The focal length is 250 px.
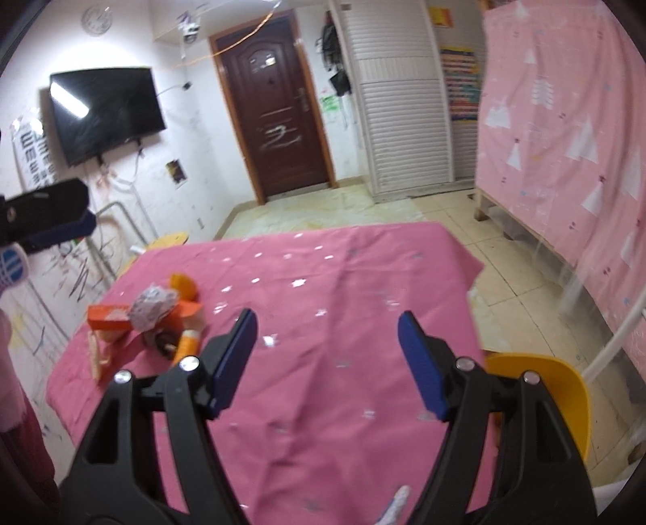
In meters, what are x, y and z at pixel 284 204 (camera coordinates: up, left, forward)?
(0.528, 0.451, 2.567)

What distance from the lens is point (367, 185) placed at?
7.626ft

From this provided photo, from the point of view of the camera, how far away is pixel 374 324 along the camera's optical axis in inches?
7.83

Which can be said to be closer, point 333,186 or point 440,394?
point 440,394

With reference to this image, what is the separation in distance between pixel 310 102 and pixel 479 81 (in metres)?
1.65

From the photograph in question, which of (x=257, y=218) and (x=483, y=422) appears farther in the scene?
(x=257, y=218)

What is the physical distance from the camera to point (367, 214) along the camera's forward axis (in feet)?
6.54

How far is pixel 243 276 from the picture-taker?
0.30m

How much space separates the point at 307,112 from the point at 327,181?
31.23 inches

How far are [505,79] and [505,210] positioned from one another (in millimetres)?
800

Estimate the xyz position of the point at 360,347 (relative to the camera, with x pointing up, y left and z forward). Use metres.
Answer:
(-0.072, -0.025, 0.183)

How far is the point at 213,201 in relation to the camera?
88.20 inches

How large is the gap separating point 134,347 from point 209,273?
151mm

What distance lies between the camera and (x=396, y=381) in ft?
0.50

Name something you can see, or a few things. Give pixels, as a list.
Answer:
- orange box (108, 317)
- yellow bin (565, 387)

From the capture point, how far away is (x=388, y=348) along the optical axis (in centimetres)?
17.6

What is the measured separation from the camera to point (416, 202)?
1.97 meters

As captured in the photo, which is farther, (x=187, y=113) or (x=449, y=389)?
(x=187, y=113)
